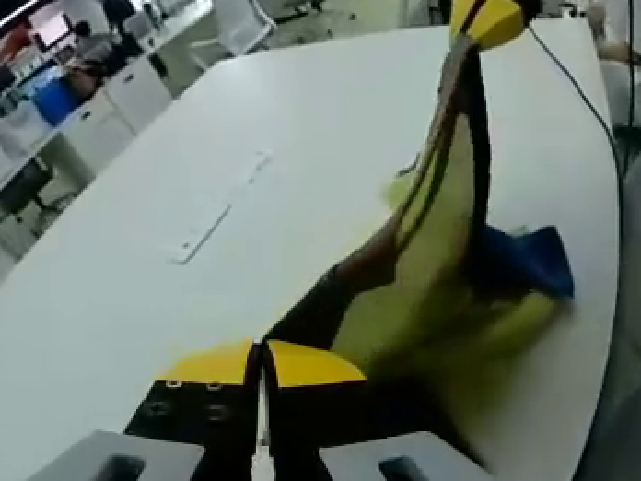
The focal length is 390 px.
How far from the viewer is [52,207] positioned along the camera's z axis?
2659 mm

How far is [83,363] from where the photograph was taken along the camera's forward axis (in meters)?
0.508

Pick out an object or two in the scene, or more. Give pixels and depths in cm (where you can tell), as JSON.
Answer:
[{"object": "long white table", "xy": [205, 284], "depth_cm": 53.8}, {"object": "yellow-and-black garment", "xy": [448, 229]}]

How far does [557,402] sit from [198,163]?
2.505 ft

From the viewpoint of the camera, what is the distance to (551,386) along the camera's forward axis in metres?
0.287

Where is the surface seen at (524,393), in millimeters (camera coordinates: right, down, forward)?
(183, 142, 295)

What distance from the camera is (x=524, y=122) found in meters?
0.498

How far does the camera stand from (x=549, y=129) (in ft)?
1.536

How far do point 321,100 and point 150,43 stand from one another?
8.132 feet

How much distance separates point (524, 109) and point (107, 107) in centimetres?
234.7

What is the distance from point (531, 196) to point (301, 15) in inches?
166.90

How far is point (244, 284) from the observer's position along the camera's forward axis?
20.13 inches

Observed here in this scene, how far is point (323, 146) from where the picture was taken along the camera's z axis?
25.64 inches

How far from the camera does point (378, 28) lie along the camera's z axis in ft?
9.399

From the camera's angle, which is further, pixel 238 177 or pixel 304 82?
pixel 304 82

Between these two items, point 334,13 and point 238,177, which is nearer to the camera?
point 238,177

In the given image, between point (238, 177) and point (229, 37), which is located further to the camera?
point (229, 37)

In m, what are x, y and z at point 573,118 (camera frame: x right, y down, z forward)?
(0.374, -0.152, 0.458)
